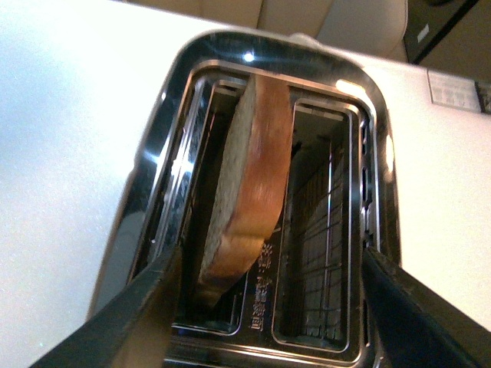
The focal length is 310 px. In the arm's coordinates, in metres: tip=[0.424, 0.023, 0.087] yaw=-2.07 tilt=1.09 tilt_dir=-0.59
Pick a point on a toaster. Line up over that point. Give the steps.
Toaster: at (192, 69)
Going straight down, the gripper lands at: (241, 293)
Offset right in the image ≈ -0.038 m
Offset up in the image ≈ 0.133 m
Image right, in the arm's axes = (cos(yaw), sin(yaw)) = (cos(-2.07), sin(-2.07)) = (-0.479, -0.878)
Image up, in the arm's axes = (-sin(yaw), cos(yaw)) = (0.878, -0.479)
Move = offset right · image right + offset up · image up = -0.038 · (-0.479, -0.878) + 0.133 · (0.878, -0.479) = (0.135, -0.030) m
Goal = tip + move = (0.424, 0.023) + (0.135, -0.030) = (0.559, -0.007) m
Length of the move = √(0.135² + (-0.030)²) = 0.138 m
Lined up before the move (within 0.02 m)? 0.138 ≥ 0.02, so no
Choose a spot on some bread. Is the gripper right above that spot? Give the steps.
Bread: at (249, 184)
Going straight down, the gripper lands at: (241, 293)
Offset right in the image ≈ -0.005 m, ignoring height (the point only appears right of the landing spot because of the viewpoint)
Offset up in the image ≈ 0.034 m
Image right, in the arm's axes = (cos(yaw), sin(yaw)) = (cos(-2.07), sin(-2.07)) = (-0.479, -0.878)
Image up, in the arm's axes = (-sin(yaw), cos(yaw)) = (0.878, -0.479)
Move = offset right · image right + offset up · image up = -0.005 · (-0.479, -0.878) + 0.034 · (0.878, -0.479) = (0.032, -0.012) m
Goal = tip + move = (0.424, 0.023) + (0.032, -0.012) = (0.456, 0.011) m
Length of the move = √(0.032² + (-0.012)²) = 0.034 m
Lined up (within 0.02 m)? 0.034 ≥ 0.02, so no
